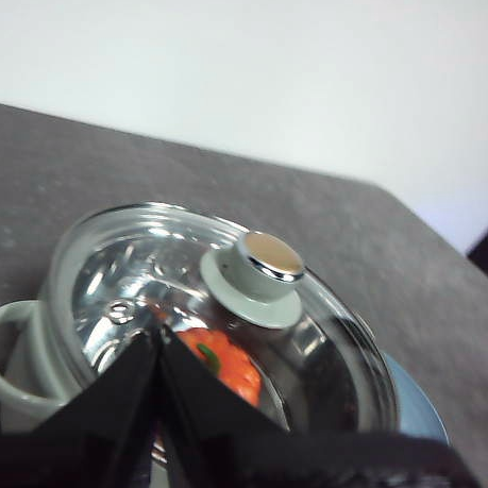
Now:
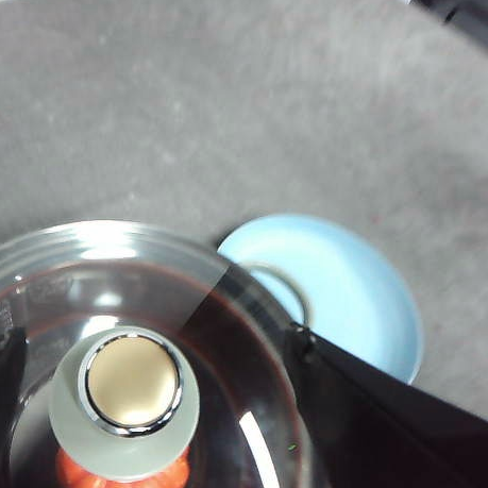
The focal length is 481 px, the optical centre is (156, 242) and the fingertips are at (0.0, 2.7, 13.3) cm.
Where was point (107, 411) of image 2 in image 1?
[258, 258]
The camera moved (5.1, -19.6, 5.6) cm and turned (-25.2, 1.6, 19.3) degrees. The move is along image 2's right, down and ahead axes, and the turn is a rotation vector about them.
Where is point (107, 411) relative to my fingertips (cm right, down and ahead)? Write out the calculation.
In image 1: (258, 258)
Lens distortion: small
Corrected for the turn = (258, 258) rotated by (25.2, -1.6, -19.3) degrees = (215, 2)
Parallax in y = 2 - 411 = -409 px
Pixels from centre = 2 - 242 = -240 px
Depth = (focal length * move down - pixels from centre * move ahead) / parallax = (481 * (-19.6) - (-240) * 5.6) / (-409) = (-9427.6 - (-1344)) / (-409) = -8083.6 / (-409) = 19.8 cm
Right of the camera = (x - centre x) * depth / focal length = (107 - 156) * 19.8 / 481 = -2.0 cm
Down from the camera = (y - centre y) * depth / focal length = (411 - 242) * 19.8 / 481 = 7.0 cm
From the fingertips = (right, down, depth) - fingertips = (-2.0, 7.0, 19.8) - (0.0, 2.7, 13.3) = (-2.0, 4.3, 6.5) cm
If I closed now, would that point be between the fingertips? no
